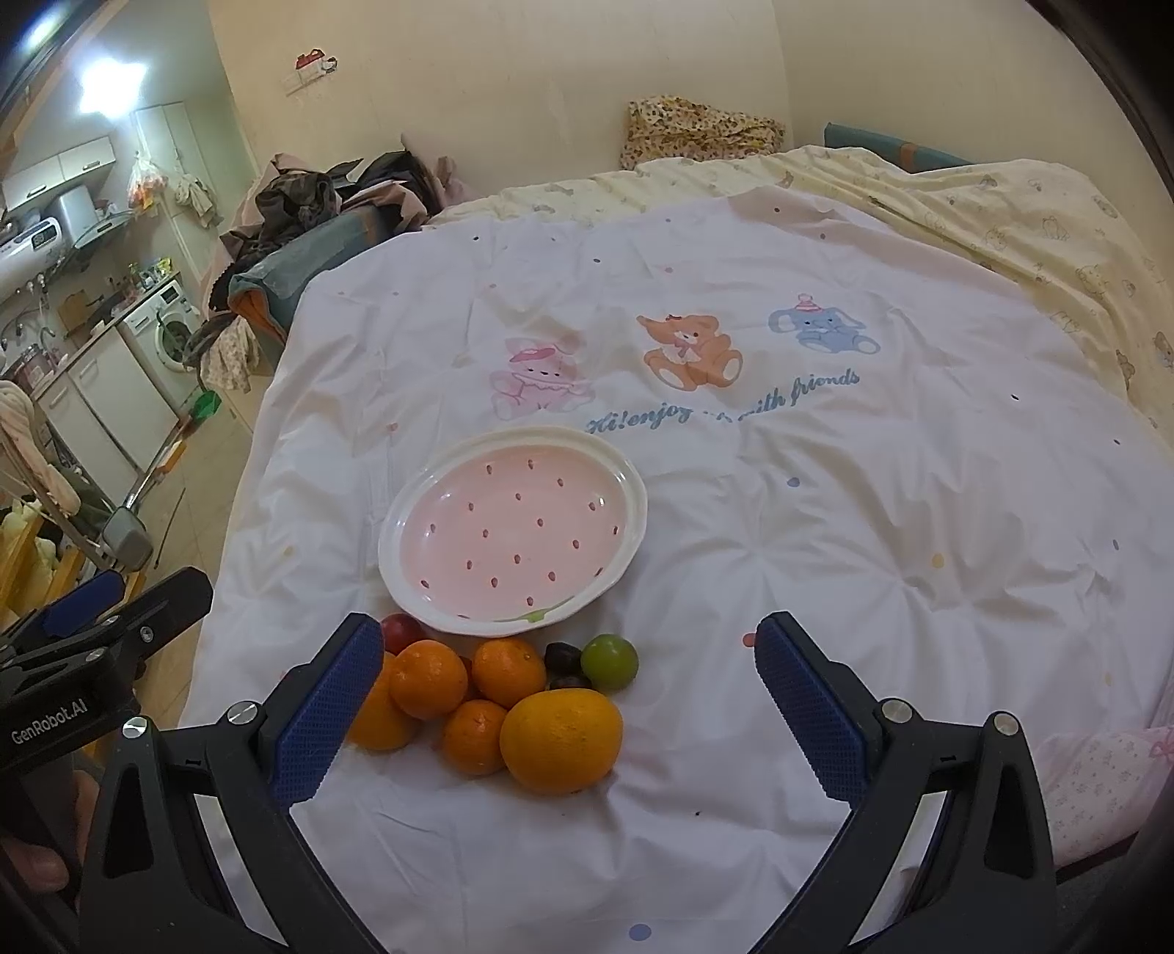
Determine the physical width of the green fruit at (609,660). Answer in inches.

1.2

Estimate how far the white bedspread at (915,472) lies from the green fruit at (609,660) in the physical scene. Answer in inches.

10.4

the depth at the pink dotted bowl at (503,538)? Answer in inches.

13.4

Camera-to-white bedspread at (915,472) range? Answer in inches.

10.5

